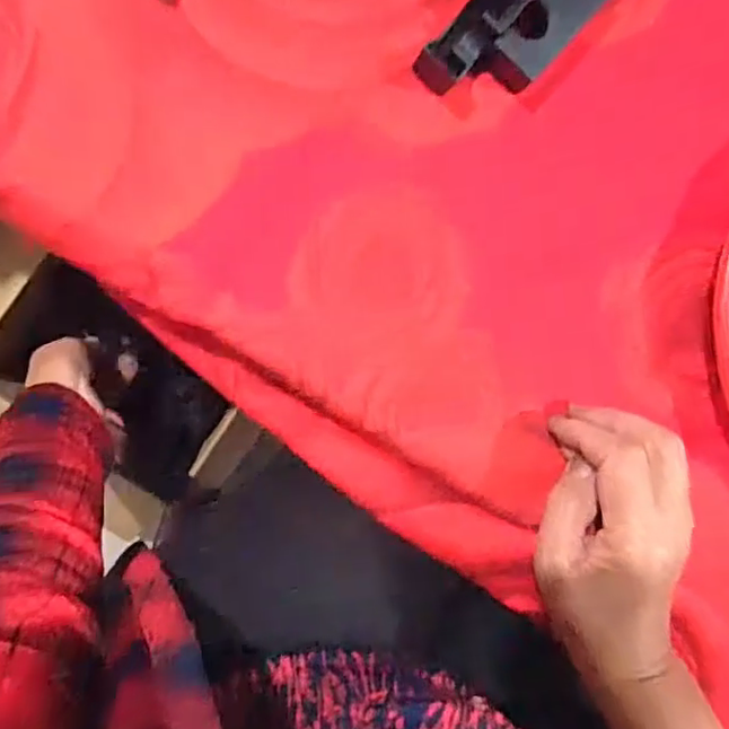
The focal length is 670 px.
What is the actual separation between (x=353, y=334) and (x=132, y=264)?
0.122m

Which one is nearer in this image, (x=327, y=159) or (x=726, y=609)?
(x=327, y=159)

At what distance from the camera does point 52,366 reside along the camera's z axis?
529 mm

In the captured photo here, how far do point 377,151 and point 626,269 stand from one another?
155mm

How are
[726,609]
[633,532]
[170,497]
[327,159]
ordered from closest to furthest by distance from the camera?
[633,532] < [327,159] < [726,609] < [170,497]

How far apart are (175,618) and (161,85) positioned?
27.5 cm

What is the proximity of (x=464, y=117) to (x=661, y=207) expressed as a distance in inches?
4.87

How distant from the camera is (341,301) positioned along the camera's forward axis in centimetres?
35.8

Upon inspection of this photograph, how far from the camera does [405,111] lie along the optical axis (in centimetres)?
35.5

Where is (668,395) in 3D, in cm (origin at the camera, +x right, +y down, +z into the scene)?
(17.2, 1.7, 38.1)

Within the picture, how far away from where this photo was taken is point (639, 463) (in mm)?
332

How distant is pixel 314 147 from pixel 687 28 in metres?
0.236

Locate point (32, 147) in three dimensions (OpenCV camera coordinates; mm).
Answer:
(-171, -112, 337)

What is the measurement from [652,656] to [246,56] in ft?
1.217

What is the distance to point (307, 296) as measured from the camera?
35.4 centimetres

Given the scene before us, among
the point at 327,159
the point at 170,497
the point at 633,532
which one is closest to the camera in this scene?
the point at 633,532

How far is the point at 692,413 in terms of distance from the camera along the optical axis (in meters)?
0.383

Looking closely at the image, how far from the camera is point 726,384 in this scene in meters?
0.366

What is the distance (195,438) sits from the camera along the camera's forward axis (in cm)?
68.5

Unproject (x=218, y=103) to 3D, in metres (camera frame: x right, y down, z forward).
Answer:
(-0.079, -0.141, 0.350)

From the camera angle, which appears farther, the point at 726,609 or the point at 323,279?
the point at 726,609

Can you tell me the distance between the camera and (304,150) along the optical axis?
1.160 feet

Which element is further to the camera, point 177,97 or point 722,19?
point 722,19
